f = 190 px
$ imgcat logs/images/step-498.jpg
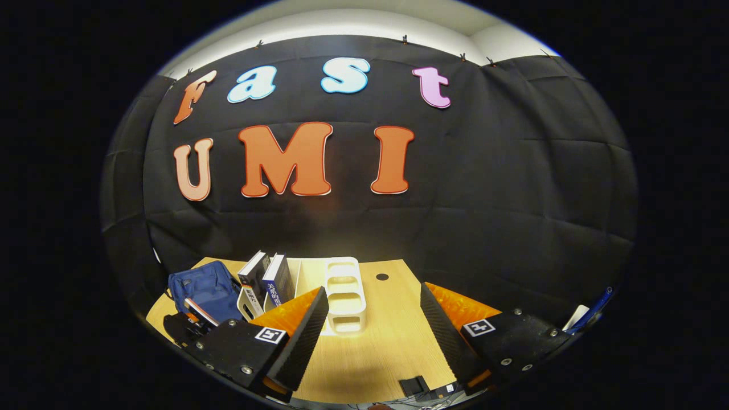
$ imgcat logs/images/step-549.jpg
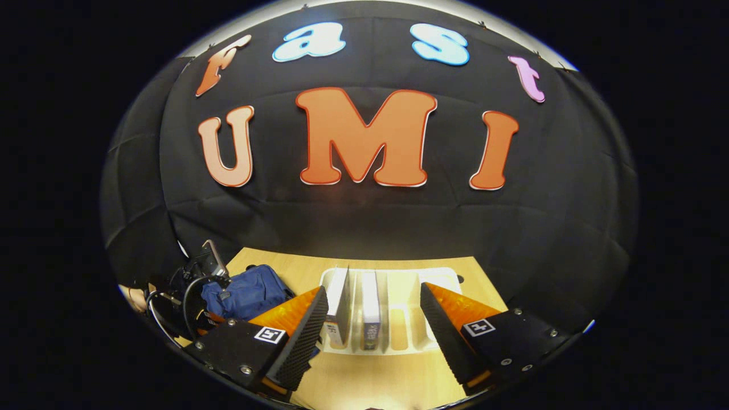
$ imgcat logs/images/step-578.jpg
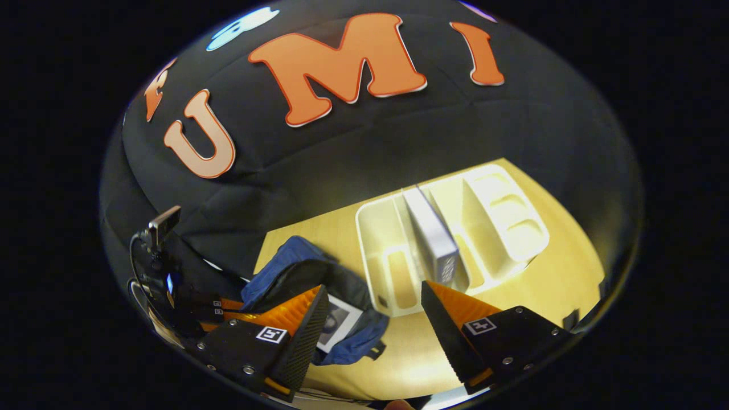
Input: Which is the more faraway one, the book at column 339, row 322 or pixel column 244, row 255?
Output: Pixel column 244, row 255
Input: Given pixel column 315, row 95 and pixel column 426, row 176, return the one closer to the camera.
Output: Pixel column 315, row 95
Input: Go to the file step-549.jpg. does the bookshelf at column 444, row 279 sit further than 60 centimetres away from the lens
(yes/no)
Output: No
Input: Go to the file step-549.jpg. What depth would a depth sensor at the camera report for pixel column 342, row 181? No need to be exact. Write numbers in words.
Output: Fifty-one centimetres
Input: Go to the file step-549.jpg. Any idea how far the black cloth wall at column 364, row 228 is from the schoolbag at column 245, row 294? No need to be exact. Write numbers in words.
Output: Forty-six centimetres
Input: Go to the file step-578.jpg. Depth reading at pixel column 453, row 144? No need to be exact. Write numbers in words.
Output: Fifty centimetres
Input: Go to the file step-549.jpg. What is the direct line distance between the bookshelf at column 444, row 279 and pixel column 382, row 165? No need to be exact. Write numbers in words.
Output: Thirty-eight centimetres
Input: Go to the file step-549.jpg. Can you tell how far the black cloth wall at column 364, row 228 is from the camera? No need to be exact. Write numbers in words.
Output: Sixty-one centimetres
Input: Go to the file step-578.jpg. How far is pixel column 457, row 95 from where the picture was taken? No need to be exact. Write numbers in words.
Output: Thirty-six centimetres
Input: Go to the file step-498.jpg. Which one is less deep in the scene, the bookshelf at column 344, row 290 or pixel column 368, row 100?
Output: The bookshelf at column 344, row 290
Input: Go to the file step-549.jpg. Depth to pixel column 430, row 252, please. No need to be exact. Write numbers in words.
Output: Sixty-nine centimetres
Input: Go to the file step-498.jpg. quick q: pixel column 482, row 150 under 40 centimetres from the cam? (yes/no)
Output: No
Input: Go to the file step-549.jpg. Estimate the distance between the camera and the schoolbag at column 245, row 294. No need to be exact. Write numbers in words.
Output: Thirty-nine centimetres
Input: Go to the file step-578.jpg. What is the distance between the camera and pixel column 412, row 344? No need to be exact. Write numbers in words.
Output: Thirty-one centimetres
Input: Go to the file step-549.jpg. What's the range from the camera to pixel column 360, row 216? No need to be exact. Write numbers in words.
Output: Fifty-nine centimetres
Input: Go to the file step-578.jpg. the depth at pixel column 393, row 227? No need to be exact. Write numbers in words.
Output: Forty-two centimetres
